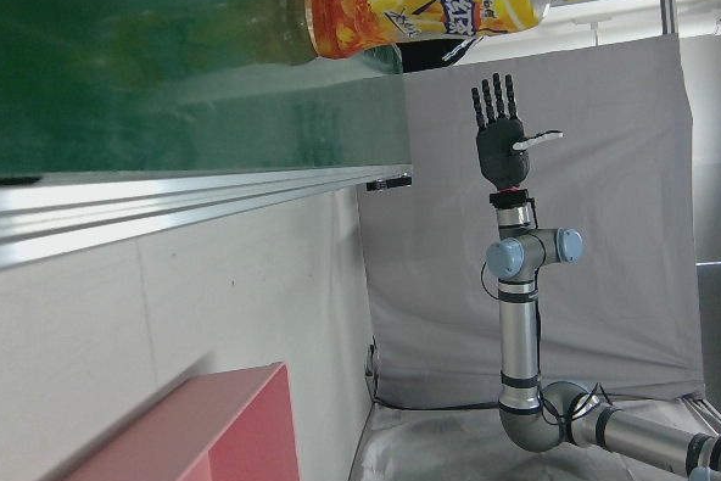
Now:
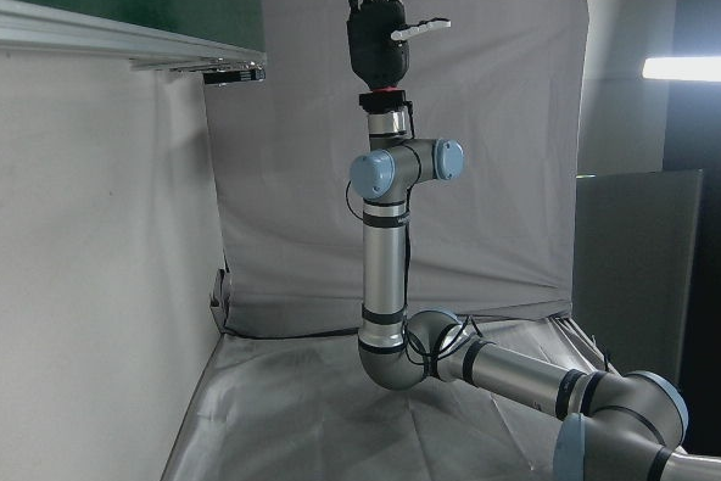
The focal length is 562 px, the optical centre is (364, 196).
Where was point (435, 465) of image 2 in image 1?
out of view
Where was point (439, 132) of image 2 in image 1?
[559, 222]
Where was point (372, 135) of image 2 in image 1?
[501, 227]
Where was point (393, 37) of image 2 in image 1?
[515, 147]
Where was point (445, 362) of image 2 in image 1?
[578, 424]
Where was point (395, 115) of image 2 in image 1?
[520, 209]
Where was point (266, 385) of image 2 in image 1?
[415, 446]
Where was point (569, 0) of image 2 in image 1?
[671, 103]
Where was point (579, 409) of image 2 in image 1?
[707, 465]
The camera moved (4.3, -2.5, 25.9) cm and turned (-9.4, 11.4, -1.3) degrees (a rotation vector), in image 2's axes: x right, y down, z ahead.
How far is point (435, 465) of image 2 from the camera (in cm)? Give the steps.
Match in image 1: out of view, so can't triangulate
Estimated depth ≈ 101.0 cm
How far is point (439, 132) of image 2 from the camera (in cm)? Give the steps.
Match in image 1: (559, 222)
Lens distortion: small
With the camera's turn undone = (559, 222) rotated by (9.4, -11.4, 1.3) degrees = (441, 133)
Disparity in x = 441 - 439 = 2 px, too small to triangulate
Estimated depth ≈ 141.7 cm
